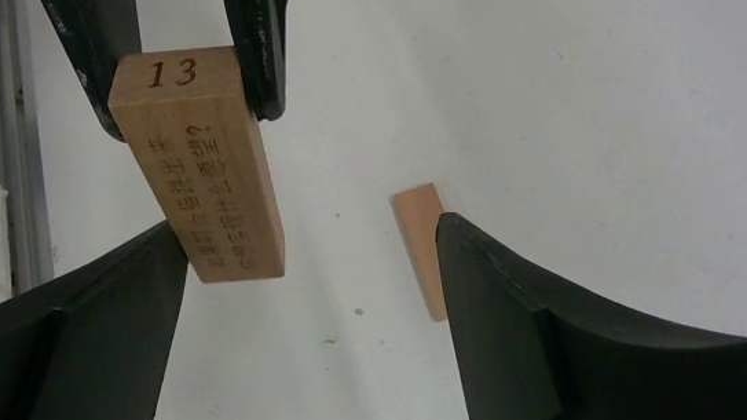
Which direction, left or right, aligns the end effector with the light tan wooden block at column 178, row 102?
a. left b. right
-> a
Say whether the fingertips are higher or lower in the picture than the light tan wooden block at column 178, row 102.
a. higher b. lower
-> b
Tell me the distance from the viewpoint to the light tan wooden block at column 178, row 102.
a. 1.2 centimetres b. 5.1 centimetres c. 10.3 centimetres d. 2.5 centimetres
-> c
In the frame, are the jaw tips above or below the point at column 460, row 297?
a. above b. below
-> a
